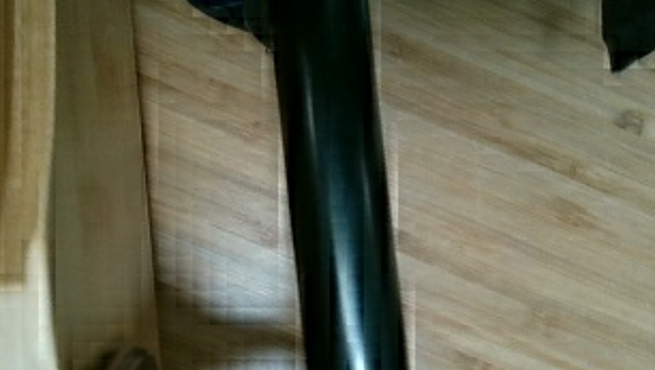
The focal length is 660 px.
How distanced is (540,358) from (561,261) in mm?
32

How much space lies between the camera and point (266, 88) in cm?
21.4

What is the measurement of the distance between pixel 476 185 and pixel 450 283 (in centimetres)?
3.3

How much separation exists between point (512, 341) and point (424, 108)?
3.20 inches

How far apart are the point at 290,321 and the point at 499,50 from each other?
0.114 metres

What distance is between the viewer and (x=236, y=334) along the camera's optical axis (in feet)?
0.679

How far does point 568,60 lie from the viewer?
0.741ft

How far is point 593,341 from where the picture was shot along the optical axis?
220 millimetres

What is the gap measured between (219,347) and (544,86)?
0.450ft

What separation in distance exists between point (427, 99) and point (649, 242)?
0.292 ft

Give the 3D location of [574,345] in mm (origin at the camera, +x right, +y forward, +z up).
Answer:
(81, 219, -53)

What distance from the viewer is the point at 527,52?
225 millimetres

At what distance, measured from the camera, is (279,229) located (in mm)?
211

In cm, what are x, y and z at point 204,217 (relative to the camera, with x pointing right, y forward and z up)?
(-3.9, 20.8, -1.0)

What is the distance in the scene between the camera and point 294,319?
0.209 meters

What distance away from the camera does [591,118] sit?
225mm

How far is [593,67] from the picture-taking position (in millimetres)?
227

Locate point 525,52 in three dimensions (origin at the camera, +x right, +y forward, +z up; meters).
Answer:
(0.067, 0.225, 0.045)
